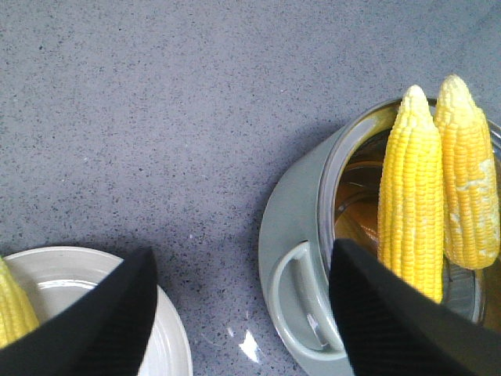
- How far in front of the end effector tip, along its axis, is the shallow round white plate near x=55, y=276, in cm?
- 15.1 cm
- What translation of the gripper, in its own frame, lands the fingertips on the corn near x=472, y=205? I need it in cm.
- right: 18.9 cm, down: 6.9 cm, forward: 17.9 cm
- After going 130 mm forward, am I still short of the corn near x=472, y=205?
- yes
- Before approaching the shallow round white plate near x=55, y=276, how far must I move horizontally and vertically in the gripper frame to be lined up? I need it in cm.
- left: 14.1 cm, down: 11.3 cm
